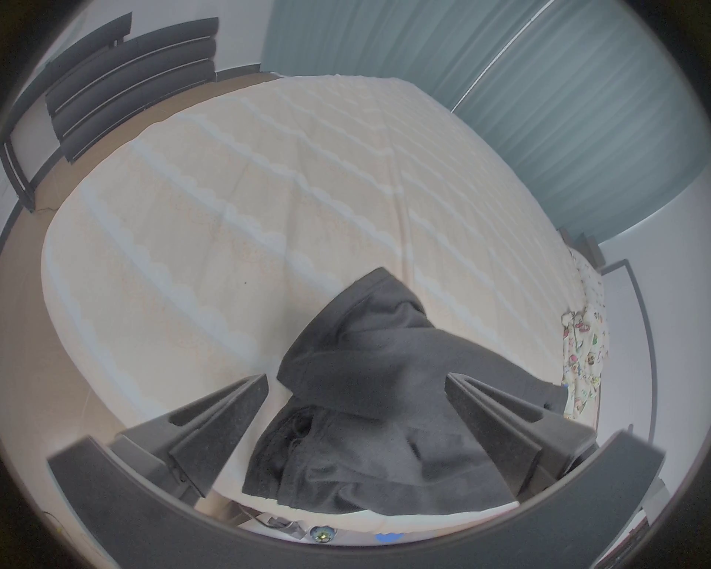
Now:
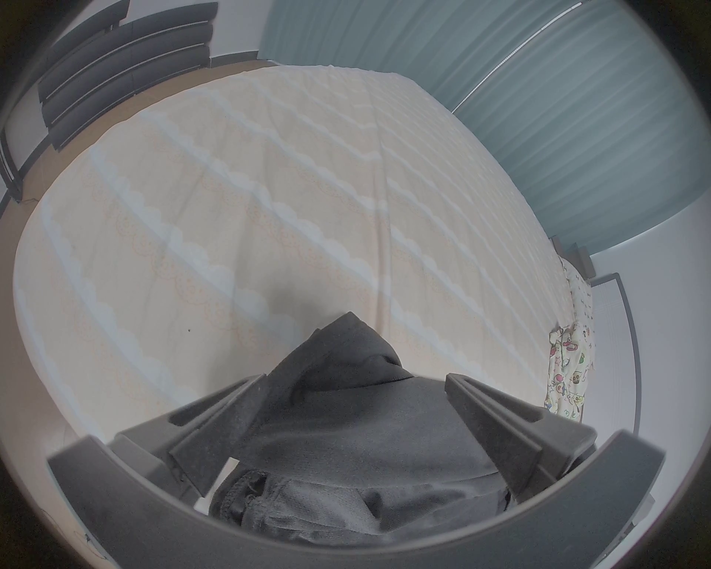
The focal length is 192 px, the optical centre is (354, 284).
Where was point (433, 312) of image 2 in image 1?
[449, 279]
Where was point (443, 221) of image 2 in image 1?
[452, 206]
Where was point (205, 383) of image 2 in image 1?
[258, 327]
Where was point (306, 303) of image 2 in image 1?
[345, 263]
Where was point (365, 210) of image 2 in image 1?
[385, 194]
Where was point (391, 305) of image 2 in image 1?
[414, 269]
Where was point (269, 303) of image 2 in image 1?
[314, 262]
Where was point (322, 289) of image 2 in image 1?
[356, 253]
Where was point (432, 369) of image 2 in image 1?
[453, 327]
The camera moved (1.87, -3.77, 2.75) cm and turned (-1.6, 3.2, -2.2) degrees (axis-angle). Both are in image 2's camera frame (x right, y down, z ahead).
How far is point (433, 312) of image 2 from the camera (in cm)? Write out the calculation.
Match in image 1: (449, 279)
Lens distortion: small
Corrected for the turn = (449, 279) rotated by (1.6, -3.2, 2.2) degrees = (436, 277)
Parallax in y = 277 - 312 = -35 px
Pixels from centre = 277 - 284 = -7 px
Depth = (focal length * move down - pixels from centre * move ahead) / parallax = (192 * (-3.77) - (-7) * 2.75) / (-35) = (-723.84 - (-19.25)) / (-35) = -704.59 / (-35) = 20.1 cm
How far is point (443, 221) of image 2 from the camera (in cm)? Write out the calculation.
Match in image 1: (452, 206)
Lens distortion: too large to triangulate
Depth by eye ~ 25.8 cm
